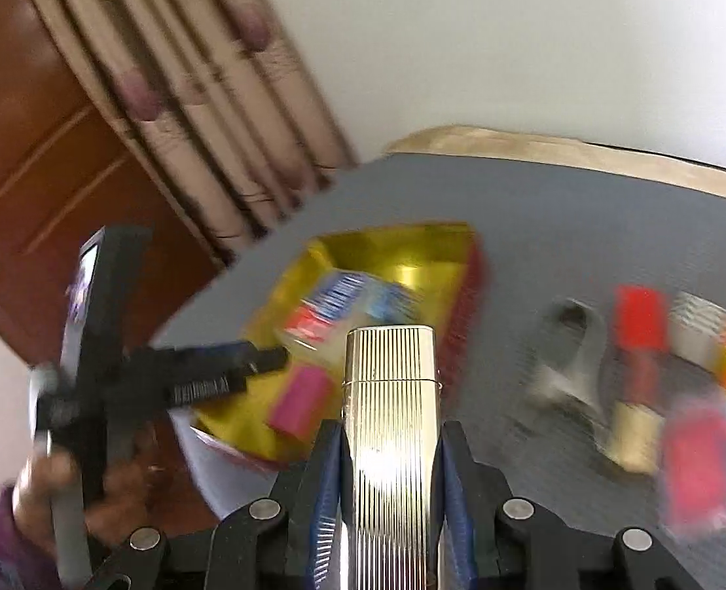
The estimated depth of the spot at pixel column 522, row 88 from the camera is 0.482 m.
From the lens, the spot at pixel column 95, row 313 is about 0.184 m away.
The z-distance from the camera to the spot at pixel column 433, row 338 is 0.123 m.
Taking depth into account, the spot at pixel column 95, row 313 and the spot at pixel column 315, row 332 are 0.183 m apart.
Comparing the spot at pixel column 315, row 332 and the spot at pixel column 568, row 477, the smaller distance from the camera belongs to the spot at pixel column 568, row 477.
